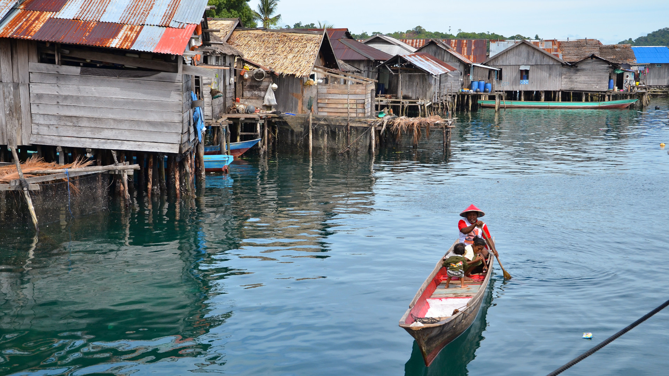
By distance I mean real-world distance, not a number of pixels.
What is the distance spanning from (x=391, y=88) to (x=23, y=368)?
37.9 metres

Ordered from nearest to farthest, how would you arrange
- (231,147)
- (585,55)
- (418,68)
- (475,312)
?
1. (475,312)
2. (231,147)
3. (418,68)
4. (585,55)

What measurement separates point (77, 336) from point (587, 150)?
90.3 feet

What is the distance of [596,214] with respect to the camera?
16.5 meters

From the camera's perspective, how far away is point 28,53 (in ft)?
49.1

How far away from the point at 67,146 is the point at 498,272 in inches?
462

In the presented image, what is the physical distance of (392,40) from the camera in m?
49.0

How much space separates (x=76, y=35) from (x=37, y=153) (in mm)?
3743

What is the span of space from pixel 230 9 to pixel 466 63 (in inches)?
958

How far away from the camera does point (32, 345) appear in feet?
27.2

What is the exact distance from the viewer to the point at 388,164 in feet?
85.3

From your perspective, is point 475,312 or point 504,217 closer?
point 475,312

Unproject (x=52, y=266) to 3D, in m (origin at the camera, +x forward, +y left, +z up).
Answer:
(11.70, 5.83, -1.63)

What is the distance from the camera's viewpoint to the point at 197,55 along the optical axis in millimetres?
20109

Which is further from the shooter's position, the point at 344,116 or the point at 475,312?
the point at 344,116

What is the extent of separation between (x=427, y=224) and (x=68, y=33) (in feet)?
34.8

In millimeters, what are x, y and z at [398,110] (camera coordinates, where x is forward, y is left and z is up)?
(45062, -5101, 6157)

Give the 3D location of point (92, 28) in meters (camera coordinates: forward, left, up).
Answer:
(14.66, 6.29, 4.15)

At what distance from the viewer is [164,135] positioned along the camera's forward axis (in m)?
15.2

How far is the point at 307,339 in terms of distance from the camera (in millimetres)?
8695

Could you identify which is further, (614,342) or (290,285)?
(290,285)

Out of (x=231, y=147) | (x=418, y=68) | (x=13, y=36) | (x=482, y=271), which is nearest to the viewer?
(x=482, y=271)

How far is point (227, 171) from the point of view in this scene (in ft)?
74.4
